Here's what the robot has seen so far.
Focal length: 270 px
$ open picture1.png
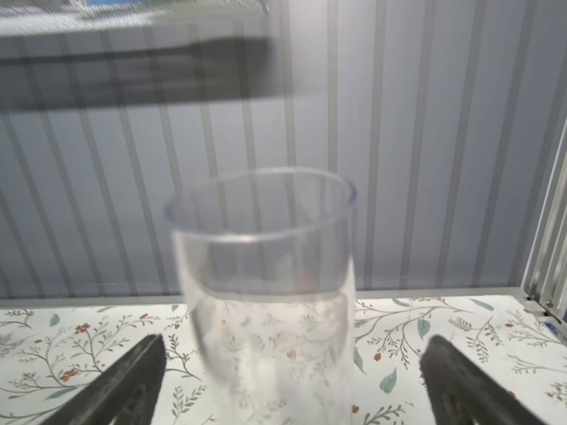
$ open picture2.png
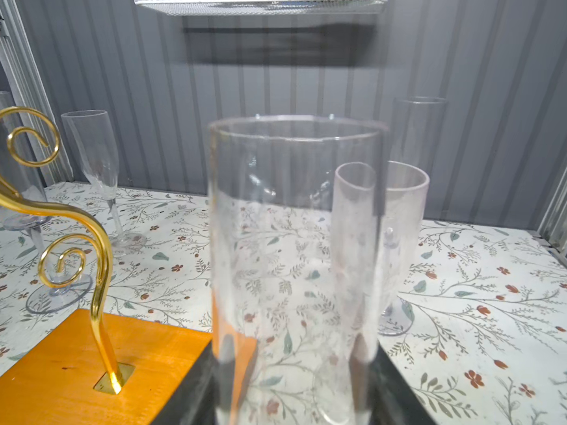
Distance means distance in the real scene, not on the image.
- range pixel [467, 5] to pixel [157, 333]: 24.8 inches.
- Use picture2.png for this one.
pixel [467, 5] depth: 16.0 inches.
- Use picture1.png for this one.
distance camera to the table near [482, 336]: 12.4 inches.
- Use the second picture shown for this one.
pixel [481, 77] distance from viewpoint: 17.5 inches.
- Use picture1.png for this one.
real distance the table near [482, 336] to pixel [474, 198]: 6.7 inches.
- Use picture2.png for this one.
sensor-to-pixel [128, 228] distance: 20.8 inches.
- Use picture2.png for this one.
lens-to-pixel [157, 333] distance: 11.8 inches.
